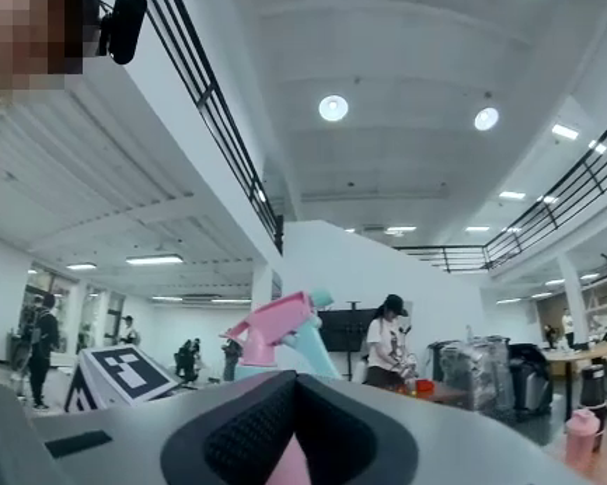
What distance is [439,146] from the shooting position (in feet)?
12.580

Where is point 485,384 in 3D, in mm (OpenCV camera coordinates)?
(1819, 1338, 1410)

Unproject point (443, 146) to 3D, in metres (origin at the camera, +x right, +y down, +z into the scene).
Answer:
(2.882, -2.061, 3.822)

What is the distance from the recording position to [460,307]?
9.179 feet

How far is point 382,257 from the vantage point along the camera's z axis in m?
3.371

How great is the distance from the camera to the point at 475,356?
1.559m

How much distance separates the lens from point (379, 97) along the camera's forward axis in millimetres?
3217

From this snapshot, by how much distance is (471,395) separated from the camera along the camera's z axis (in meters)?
1.406

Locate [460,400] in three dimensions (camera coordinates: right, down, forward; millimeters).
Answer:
(1625, 1552, 1501)

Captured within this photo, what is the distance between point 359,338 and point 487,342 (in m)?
1.660

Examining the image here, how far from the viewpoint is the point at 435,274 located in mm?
3107

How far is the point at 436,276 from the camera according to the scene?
3084 mm

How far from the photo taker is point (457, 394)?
3.479 ft
